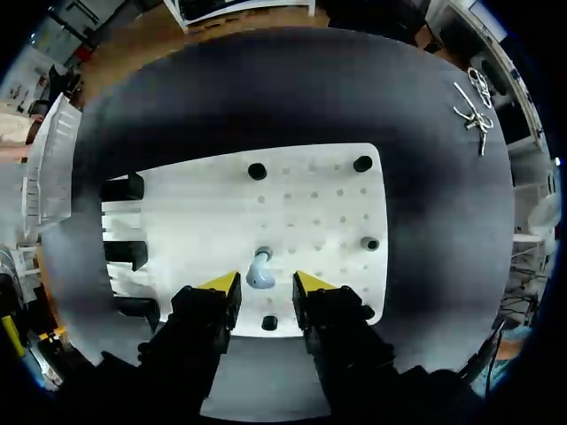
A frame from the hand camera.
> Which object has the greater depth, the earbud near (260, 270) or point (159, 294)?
Point (159, 294)
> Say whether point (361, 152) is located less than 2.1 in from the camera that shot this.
No
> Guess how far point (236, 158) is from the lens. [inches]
5.6 in
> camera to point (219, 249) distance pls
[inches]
5.6 in
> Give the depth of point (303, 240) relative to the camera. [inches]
5.4 in
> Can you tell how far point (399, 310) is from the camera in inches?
5.2 in
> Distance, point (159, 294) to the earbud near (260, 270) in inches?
4.8 in
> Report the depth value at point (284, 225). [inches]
5.4 in
